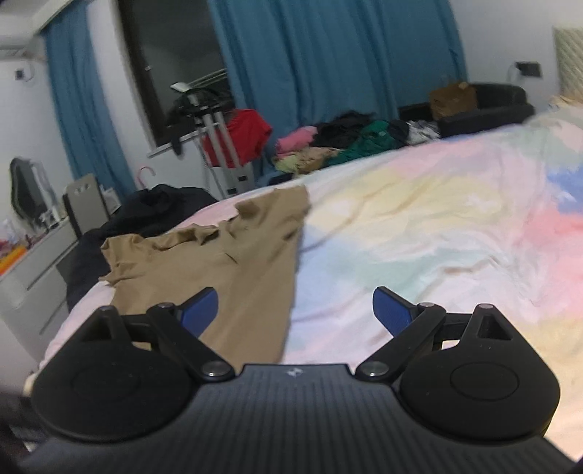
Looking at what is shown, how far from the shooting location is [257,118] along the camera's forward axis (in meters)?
1.28

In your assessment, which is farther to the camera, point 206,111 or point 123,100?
point 123,100

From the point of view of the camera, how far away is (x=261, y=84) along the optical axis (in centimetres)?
146.4

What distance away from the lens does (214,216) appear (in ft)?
2.25

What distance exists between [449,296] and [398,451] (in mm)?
294

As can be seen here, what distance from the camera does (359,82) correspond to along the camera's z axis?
4.999 ft

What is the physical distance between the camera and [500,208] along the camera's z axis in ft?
1.28

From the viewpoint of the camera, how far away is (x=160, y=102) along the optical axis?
1703 mm

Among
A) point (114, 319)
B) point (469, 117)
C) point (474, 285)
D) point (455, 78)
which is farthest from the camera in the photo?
point (455, 78)

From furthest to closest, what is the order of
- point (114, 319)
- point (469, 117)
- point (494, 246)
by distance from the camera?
point (469, 117), point (494, 246), point (114, 319)

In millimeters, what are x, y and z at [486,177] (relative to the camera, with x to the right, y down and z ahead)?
(403, -109, 471)

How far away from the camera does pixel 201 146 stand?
125.0 centimetres

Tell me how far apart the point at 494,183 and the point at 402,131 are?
931mm

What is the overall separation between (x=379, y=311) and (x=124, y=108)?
2.20 m

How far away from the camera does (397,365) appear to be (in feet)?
0.19

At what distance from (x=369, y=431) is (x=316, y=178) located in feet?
2.28

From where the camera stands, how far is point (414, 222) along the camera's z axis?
0.45m

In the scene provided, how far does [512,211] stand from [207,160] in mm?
1265

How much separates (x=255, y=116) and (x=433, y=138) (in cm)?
97.0

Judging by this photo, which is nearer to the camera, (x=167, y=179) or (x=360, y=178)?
(x=360, y=178)

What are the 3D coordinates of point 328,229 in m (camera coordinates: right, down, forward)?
(0.056, 0.002, 0.490)

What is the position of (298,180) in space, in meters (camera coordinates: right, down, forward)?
(0.002, -0.133, 0.747)

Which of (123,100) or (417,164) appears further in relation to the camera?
(123,100)
